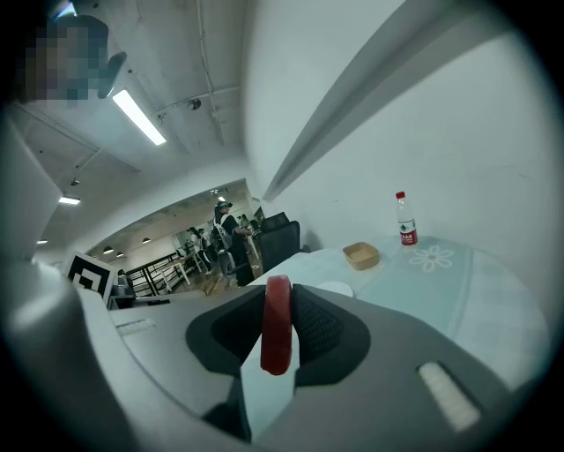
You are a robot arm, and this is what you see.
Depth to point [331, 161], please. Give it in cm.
Looks like 84.0 centimetres.
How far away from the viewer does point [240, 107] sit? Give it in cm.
Around 195.1 centimetres.
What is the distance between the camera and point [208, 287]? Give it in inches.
I'd say 106.7 inches.
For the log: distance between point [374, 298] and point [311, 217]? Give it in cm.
My estimate is 118.7 centimetres.
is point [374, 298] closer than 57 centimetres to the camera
Yep
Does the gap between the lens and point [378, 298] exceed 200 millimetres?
Yep
